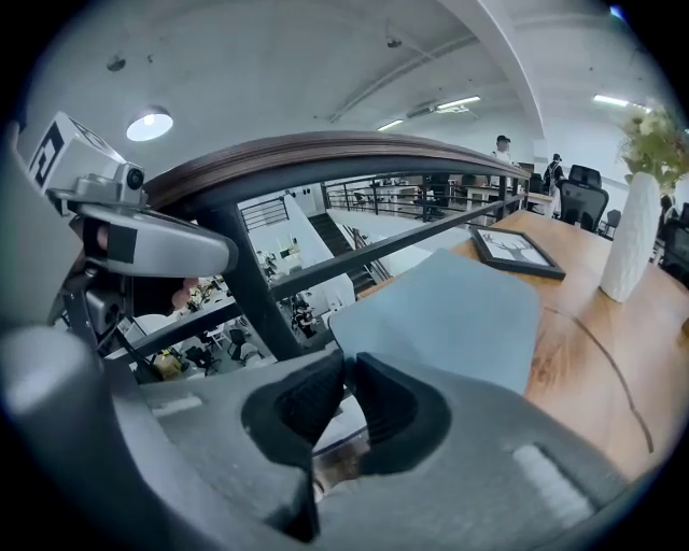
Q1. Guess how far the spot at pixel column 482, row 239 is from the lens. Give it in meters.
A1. About 0.280 m

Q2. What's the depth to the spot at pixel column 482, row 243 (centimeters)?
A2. About 26.2 cm

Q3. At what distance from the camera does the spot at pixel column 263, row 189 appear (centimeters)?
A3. About 20.4 cm

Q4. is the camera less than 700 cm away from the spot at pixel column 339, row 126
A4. Yes

